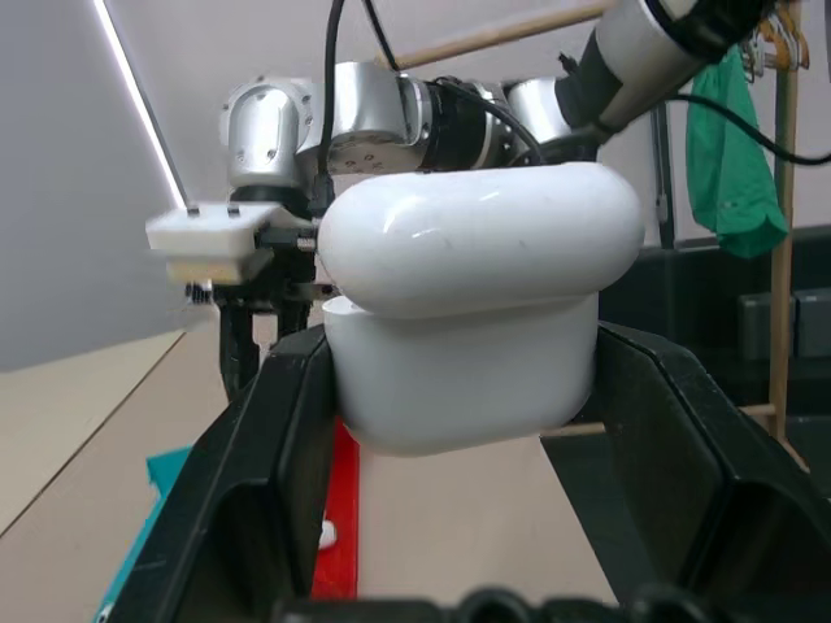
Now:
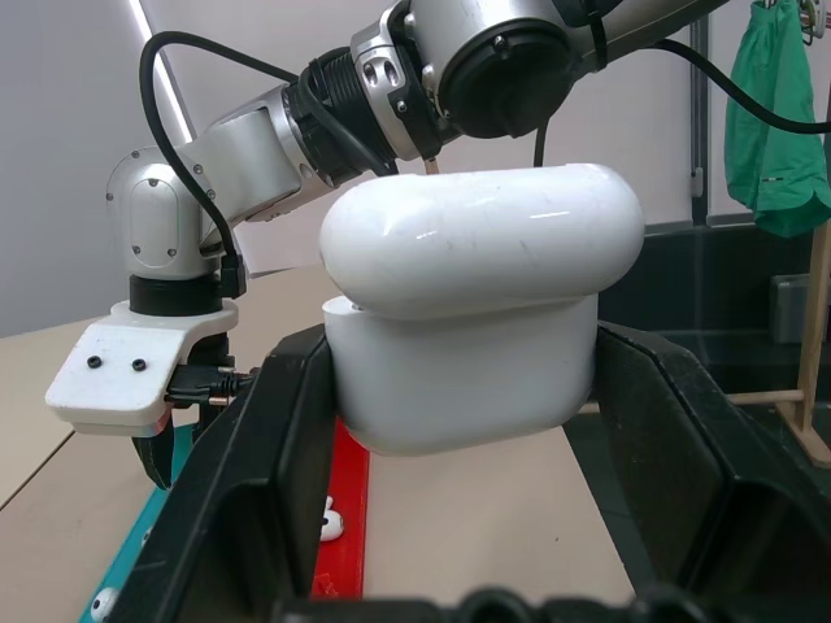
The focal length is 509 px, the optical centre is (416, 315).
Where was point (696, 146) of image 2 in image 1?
[660, 175]
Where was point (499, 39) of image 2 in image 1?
moved
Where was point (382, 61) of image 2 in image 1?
moved
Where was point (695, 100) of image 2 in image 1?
[655, 134]
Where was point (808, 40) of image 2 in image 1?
[750, 79]
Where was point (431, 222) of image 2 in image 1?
moved
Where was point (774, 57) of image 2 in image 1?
[722, 94]
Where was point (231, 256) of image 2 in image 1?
moved
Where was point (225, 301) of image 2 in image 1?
moved
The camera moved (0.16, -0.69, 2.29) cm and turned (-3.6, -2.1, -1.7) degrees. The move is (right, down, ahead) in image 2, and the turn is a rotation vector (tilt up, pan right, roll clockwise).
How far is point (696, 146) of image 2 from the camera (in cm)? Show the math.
Match in image 1: (660, 175)
Lens distortion: small
Without the rotation = (660, 175) rotated by (3.6, 2.1, 1.7) degrees = (693, 145)
Shift in x = 693 - 696 = -3 px, too small to triangulate
Estimated depth ≈ 104.3 cm
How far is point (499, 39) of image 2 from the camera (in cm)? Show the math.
Match in image 1: it moved, so can't triangulate
Estimated depth ≈ 20.4 cm
